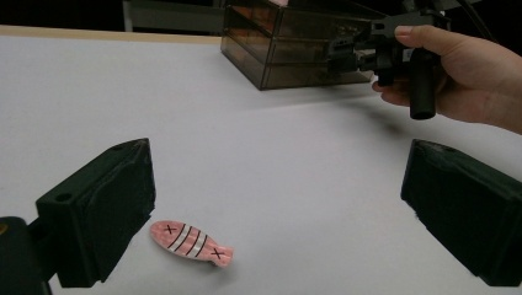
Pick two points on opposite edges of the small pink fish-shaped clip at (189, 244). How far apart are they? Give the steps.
Actual span ≈ 1.9 cm
Endpoints: (184, 256), (197, 229)
Span in the image = sqrt((197 - 184)^2 + (256 - 229)^2) = 30 px
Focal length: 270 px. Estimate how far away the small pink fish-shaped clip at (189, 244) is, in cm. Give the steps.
Depth = focal length * actual span / span in the image = 270 * 1.9 / 30 = 17.1 cm
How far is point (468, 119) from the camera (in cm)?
30.1
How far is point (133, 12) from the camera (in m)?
1.468
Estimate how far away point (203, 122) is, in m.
0.272
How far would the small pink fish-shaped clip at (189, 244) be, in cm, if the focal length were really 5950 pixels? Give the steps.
Depth = focal length * actual span / span in the image = 5950 * 1.9 / 30 = 376.8 cm
